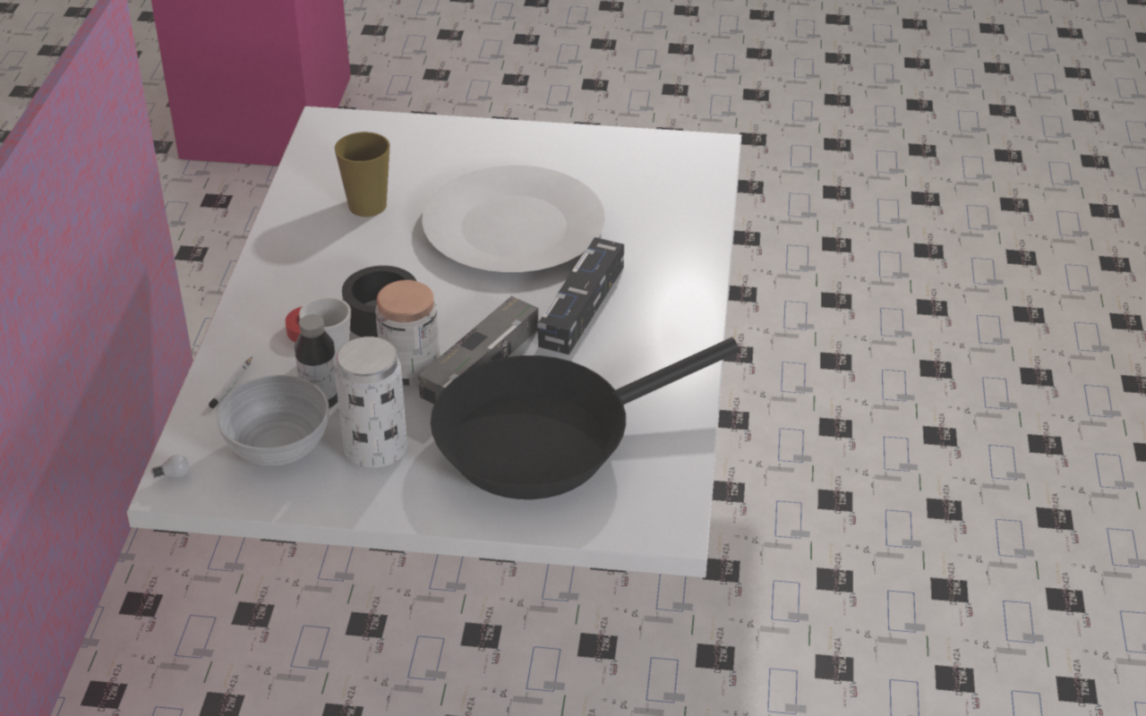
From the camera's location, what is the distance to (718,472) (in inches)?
118.24

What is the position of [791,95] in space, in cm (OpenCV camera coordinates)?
(49.0, -59.1, 393.2)

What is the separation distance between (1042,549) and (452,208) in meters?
1.131

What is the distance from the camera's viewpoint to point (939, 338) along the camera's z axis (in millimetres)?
3277

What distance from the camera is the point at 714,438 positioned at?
2.178 meters

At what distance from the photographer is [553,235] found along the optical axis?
2497mm

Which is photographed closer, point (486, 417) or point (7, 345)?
point (486, 417)

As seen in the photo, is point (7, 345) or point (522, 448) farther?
point (7, 345)

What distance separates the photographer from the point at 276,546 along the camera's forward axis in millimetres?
2869

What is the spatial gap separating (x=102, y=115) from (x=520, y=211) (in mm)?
654

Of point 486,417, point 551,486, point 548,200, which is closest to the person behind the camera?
point 551,486

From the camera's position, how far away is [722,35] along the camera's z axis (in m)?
4.135

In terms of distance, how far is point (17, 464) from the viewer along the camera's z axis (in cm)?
241.0

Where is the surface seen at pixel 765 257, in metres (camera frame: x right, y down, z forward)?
(0.383, -0.200, 3.470)

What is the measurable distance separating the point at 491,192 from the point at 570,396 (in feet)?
1.538

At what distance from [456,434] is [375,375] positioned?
0.583ft

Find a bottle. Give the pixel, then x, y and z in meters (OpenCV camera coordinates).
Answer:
(317, 356), at (-0.316, -0.002, 2.163)

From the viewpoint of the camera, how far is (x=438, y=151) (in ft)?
8.754
